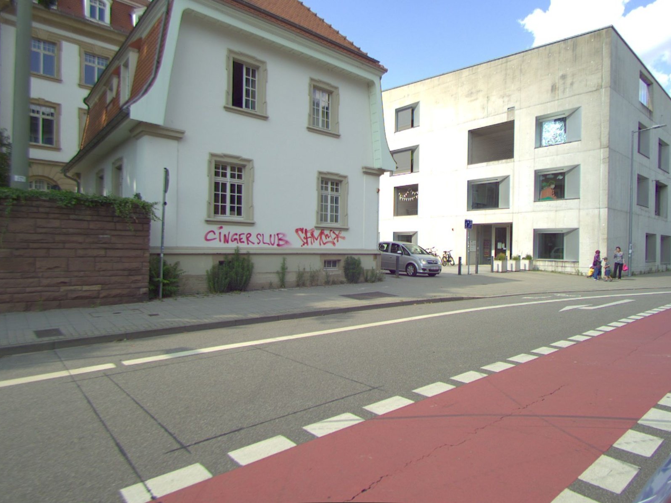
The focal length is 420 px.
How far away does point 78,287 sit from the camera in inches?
369

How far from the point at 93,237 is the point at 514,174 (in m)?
26.1

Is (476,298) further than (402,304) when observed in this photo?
Yes

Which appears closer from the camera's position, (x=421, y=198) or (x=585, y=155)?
(x=585, y=155)

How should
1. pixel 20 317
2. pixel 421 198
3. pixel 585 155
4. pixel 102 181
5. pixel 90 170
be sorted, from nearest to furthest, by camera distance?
pixel 20 317, pixel 102 181, pixel 90 170, pixel 585 155, pixel 421 198

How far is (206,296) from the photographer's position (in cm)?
1110

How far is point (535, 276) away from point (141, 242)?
19.0 metres

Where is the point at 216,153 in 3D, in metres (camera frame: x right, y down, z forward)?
(-3.45, -2.74, 12.16)

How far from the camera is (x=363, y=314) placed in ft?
31.9

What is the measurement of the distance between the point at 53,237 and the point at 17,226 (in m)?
0.63

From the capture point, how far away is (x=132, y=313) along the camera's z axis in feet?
29.3

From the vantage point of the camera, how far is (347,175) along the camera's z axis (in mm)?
15388

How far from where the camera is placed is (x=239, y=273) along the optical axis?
12307 mm

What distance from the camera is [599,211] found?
22.9 m

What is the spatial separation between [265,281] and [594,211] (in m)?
19.9

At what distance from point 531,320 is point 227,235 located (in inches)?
334

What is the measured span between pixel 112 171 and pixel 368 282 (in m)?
9.42

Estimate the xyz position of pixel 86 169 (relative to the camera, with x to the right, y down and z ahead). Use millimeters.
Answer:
(-10397, -3316, 17769)

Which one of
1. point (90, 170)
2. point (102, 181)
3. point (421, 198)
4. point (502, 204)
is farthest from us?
point (421, 198)

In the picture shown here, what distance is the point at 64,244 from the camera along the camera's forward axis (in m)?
9.19

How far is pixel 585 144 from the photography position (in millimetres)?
23483

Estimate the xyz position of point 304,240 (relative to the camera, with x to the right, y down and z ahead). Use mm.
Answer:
(-1060, -368, 14257)

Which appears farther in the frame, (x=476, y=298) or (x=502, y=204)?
(x=502, y=204)
